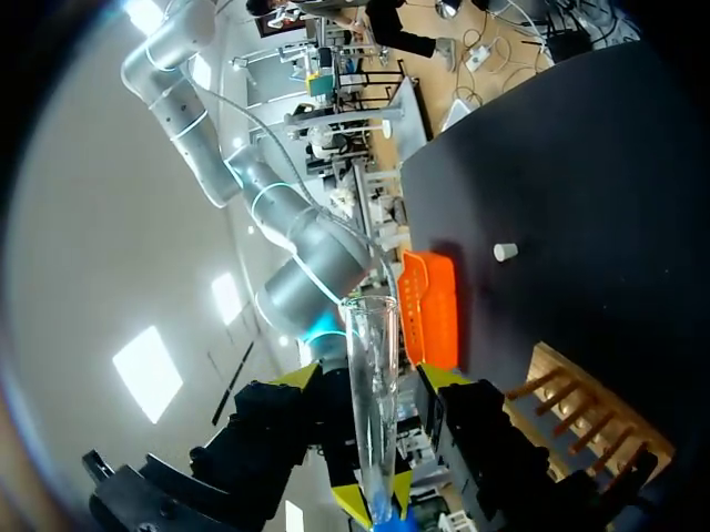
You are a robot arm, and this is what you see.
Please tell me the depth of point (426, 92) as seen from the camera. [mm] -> I'd estimate 1511 millimetres.
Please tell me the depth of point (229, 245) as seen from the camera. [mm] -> I'd estimate 3200 millimetres.
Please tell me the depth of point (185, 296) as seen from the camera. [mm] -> I'd estimate 1906 millimetres.
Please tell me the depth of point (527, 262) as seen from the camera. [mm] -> I'd estimate 238 millimetres.
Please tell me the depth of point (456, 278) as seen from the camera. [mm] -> I'd estimate 447 millimetres.
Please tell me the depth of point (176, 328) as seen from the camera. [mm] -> I'd estimate 1645 millimetres.
